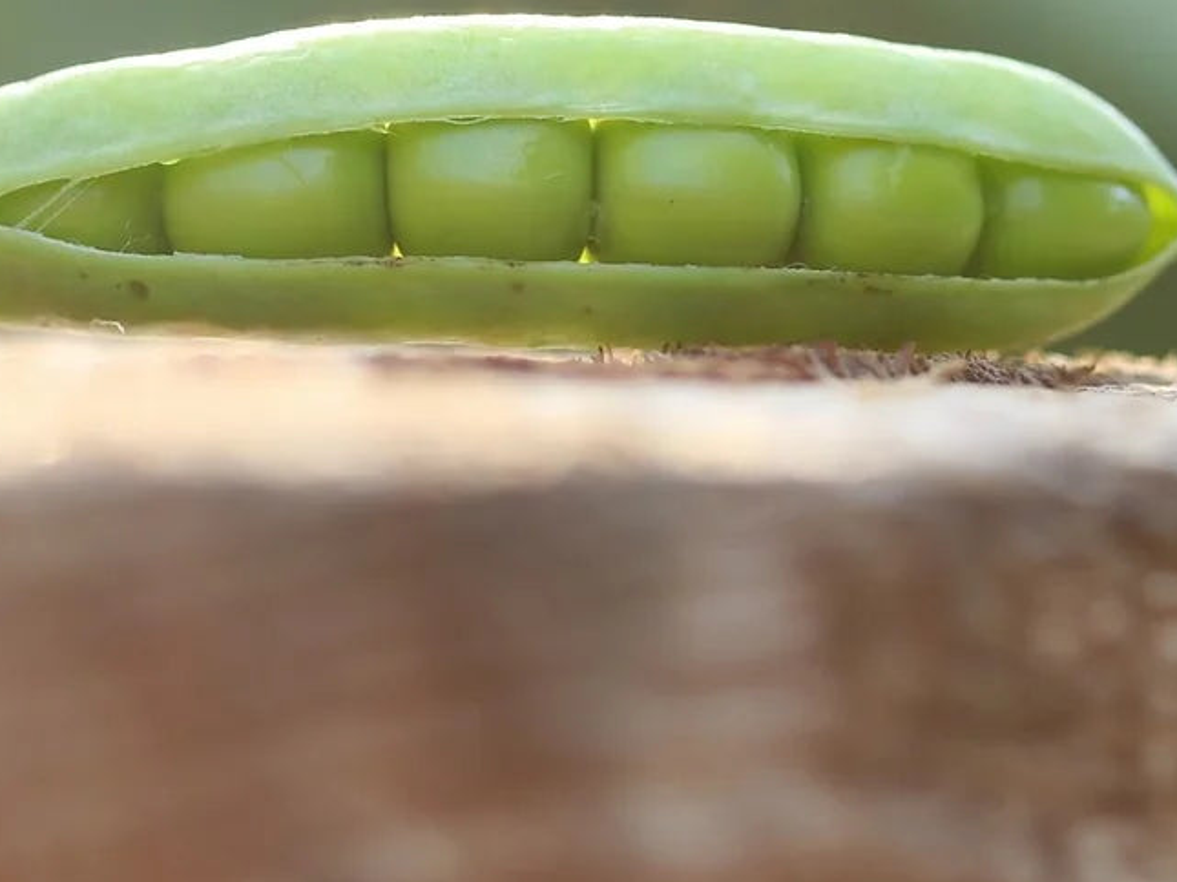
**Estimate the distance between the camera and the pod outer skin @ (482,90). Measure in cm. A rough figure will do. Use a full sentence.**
The pod outer skin @ (482,90) lies at roughly 12 cm from the camera.

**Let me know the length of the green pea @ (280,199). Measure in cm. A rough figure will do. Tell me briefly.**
End to end, the green pea @ (280,199) spans about 1 cm.

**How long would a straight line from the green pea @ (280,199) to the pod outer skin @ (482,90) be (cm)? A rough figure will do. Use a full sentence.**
In the real scene, the green pea @ (280,199) and the pod outer skin @ (482,90) are separated by 1 cm, point to point.

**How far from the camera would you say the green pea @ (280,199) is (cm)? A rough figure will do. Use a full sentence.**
In this image, the depth of the green pea @ (280,199) is roughly 12 cm.

